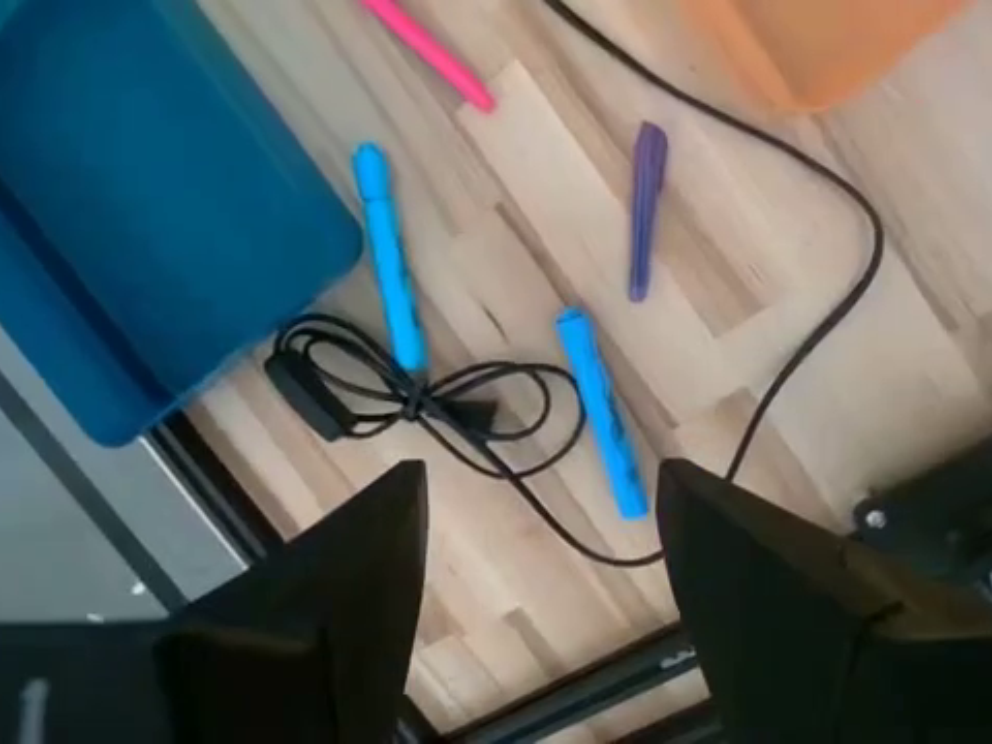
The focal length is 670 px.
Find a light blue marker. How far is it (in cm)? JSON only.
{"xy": [575, 327], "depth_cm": 34.9}
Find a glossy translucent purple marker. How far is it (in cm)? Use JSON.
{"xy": [654, 143], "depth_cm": 32.6}
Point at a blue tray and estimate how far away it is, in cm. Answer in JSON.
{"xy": [65, 127], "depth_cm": 39.7}
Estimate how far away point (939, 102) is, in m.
0.302
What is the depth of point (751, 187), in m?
0.328
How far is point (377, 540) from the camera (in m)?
0.076
